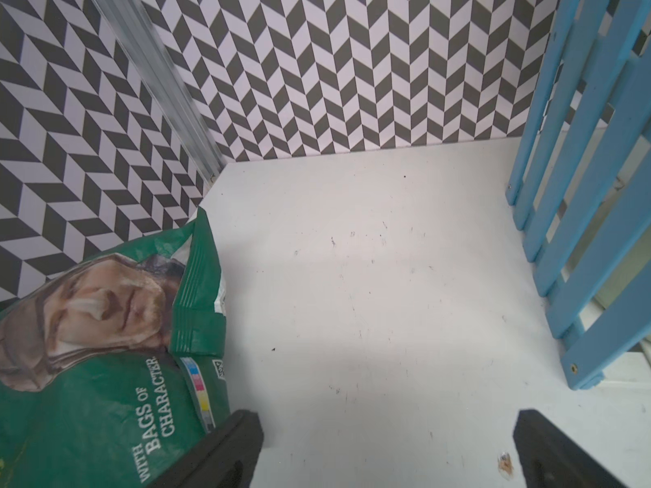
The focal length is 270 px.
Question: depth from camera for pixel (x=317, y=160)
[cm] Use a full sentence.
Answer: The depth of pixel (x=317, y=160) is 43.2 cm.

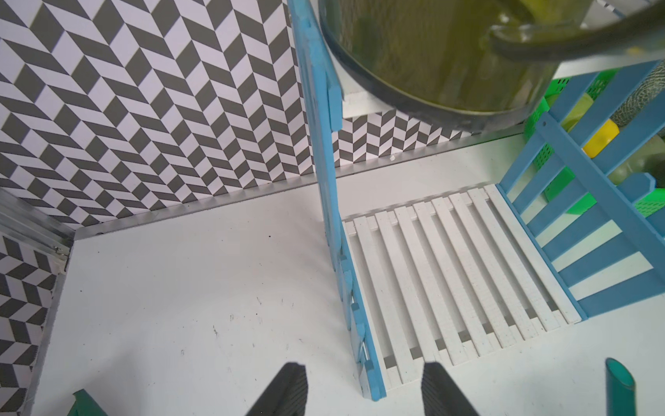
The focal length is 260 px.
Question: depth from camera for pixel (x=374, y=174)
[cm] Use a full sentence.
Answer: The depth of pixel (x=374, y=174) is 47.1 cm.

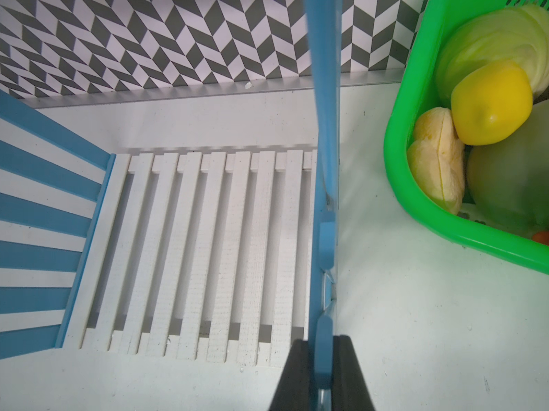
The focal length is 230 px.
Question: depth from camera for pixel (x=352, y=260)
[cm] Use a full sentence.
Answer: The depth of pixel (x=352, y=260) is 23.6 cm.

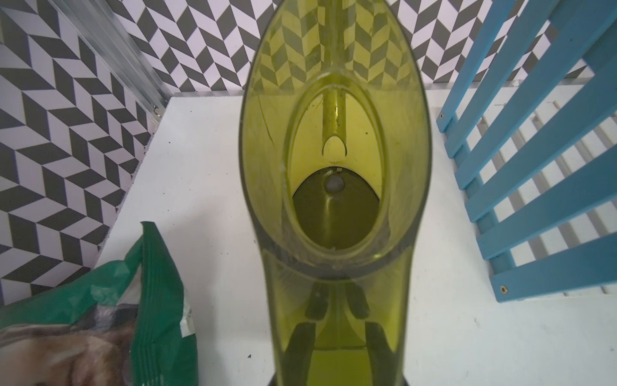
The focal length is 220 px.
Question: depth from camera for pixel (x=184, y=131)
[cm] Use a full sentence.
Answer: The depth of pixel (x=184, y=131) is 31.0 cm.

